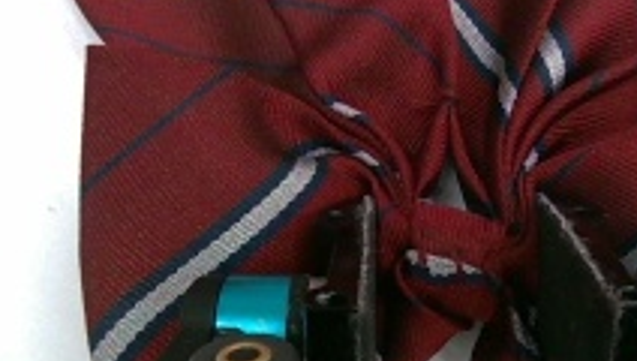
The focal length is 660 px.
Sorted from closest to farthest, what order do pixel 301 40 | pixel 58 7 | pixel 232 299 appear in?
pixel 232 299, pixel 301 40, pixel 58 7

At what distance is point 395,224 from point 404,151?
0.43 inches

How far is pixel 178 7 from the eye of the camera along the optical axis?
0.110 metres

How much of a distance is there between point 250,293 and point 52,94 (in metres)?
0.077

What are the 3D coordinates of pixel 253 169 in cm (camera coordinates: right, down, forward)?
(-0.9, -0.1, 9.6)

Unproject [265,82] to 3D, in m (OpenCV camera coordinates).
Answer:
(-0.008, -0.015, 0.102)

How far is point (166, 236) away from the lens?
0.316 feet

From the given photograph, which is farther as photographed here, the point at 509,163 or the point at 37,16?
the point at 37,16

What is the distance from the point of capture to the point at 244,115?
0.100 m

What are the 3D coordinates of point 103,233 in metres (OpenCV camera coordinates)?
(-0.031, 0.008, 0.098)

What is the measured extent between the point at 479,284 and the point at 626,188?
24 mm

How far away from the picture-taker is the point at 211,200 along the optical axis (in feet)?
0.314

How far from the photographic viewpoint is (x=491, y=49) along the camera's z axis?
0.096 meters

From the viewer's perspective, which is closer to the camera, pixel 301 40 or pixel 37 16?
pixel 301 40

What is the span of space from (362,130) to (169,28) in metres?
0.037

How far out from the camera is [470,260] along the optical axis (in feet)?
0.294

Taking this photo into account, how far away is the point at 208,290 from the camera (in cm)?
8.1

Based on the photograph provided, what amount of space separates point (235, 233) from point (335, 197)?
15mm

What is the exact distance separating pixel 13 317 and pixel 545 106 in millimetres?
108

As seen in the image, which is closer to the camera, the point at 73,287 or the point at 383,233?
the point at 383,233

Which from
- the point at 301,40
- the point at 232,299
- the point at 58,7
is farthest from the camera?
the point at 58,7

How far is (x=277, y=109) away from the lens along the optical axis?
0.098 meters

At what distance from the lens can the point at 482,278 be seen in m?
0.089
